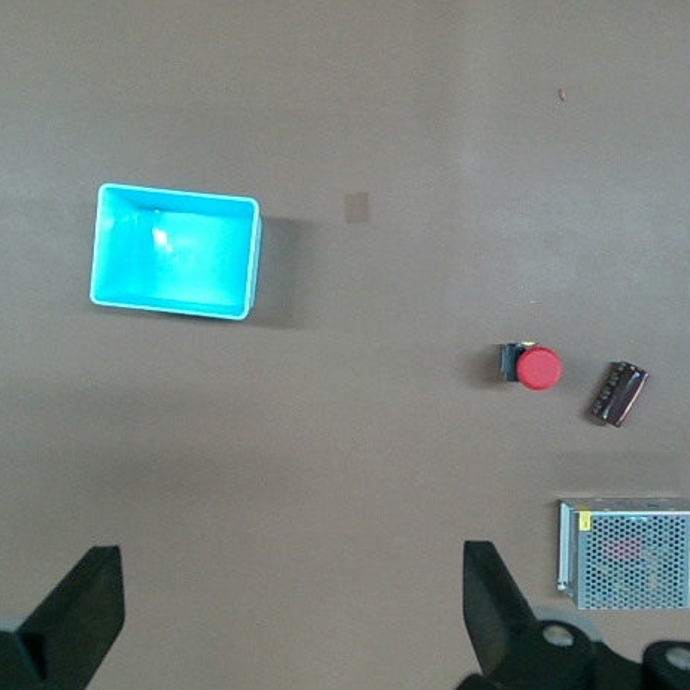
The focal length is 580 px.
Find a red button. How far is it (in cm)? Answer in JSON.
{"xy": [538, 365], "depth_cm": 50.4}
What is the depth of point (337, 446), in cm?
58.9
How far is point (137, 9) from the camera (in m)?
0.567
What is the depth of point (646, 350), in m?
0.579
